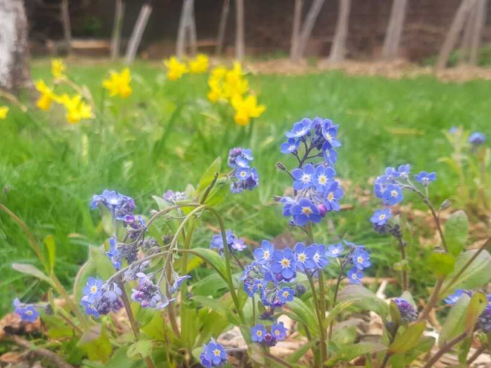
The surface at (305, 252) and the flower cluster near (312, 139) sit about 37 millimeters from each other.
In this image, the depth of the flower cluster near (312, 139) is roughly 256 millimeters.
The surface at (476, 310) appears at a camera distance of 271 millimeters.
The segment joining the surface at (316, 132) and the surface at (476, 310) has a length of 82 millimeters.
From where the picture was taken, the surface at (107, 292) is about 258 millimeters away.
